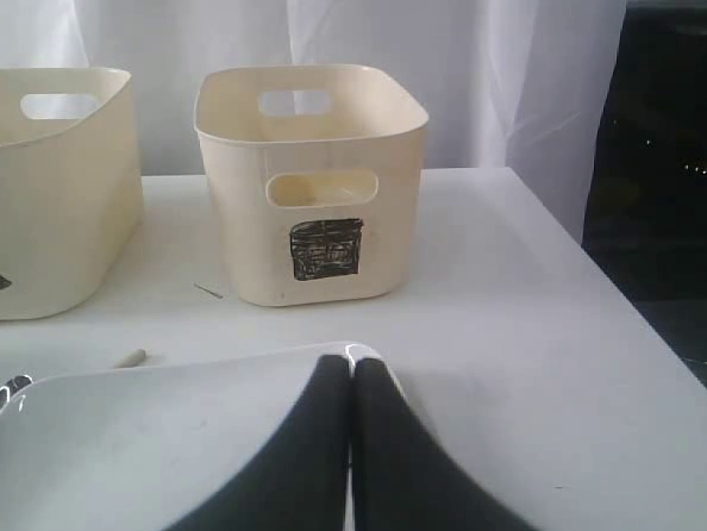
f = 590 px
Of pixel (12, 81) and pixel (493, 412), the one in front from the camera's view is pixel (493, 412).
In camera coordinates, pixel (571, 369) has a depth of 41.2 cm.
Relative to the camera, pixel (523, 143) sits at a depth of 76.4 cm.
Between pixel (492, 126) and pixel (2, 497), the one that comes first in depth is pixel (2, 497).
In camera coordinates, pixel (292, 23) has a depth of 67.6 cm.
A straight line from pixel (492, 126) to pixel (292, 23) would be 28.6 cm long.
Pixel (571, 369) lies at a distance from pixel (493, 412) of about 7.5 cm.
